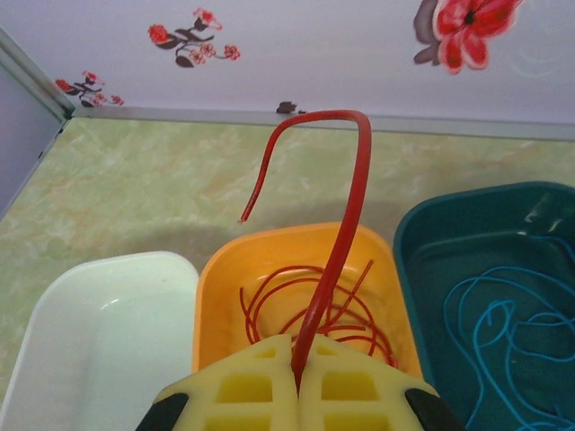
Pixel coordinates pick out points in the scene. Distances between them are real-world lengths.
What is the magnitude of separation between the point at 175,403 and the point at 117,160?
48.6 centimetres

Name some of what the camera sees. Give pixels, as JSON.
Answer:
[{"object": "red cable", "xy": [353, 208]}]

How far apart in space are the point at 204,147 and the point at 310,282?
0.779ft

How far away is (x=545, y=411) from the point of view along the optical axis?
0.831ft

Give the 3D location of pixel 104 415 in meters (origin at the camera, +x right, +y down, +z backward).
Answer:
(-0.169, 0.182, -0.315)

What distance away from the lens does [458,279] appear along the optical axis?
31.0cm

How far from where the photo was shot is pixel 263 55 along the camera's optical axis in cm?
41.2

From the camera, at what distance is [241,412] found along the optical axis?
59 millimetres

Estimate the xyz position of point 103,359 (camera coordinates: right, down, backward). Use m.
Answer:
(-0.183, 0.141, -0.340)

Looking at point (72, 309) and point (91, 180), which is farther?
point (91, 180)

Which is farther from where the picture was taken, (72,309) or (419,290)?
(72,309)

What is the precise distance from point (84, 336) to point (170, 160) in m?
0.230

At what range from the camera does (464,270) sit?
0.313 meters

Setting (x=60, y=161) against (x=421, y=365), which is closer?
(x=421, y=365)

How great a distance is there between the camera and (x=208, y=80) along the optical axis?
0.467 metres

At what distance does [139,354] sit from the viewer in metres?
0.336

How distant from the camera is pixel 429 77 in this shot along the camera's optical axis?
38.2cm

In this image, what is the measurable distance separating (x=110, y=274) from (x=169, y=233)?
0.278ft
